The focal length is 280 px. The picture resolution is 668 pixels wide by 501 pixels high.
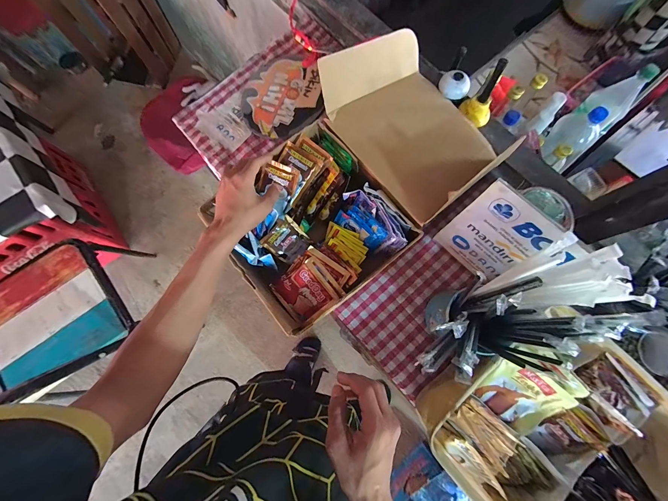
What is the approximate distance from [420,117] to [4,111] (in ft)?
5.08

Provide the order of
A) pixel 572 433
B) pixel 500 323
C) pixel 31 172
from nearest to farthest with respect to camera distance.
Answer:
pixel 500 323
pixel 572 433
pixel 31 172

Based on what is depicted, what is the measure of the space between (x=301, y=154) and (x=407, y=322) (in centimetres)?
35.3

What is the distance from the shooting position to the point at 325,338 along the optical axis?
134.3 cm

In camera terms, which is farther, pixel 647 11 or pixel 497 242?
pixel 647 11

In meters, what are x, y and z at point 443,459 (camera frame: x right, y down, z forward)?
(0.145, 0.277, 0.375)

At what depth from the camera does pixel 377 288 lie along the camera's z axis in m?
0.52

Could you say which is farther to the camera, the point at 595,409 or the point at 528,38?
the point at 528,38

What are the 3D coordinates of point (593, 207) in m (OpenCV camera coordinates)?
(0.441, -0.074, 0.479)

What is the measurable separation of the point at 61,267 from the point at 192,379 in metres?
0.71

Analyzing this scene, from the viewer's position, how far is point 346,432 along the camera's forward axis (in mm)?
299

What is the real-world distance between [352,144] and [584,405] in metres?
0.53

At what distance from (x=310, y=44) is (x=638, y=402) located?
33.62 inches

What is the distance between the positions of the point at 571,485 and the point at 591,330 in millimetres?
260

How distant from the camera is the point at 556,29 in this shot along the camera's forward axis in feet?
3.48

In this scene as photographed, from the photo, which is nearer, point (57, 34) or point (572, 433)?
point (572, 433)

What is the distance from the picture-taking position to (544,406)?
386mm

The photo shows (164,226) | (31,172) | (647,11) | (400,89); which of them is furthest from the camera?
(164,226)

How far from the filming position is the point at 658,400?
1.272ft

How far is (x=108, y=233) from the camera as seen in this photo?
147.1 centimetres

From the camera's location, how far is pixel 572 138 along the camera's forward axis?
24.73 inches

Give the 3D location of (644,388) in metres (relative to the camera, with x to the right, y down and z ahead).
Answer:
(0.433, 0.193, 0.393)

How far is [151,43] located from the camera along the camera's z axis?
1.71 metres
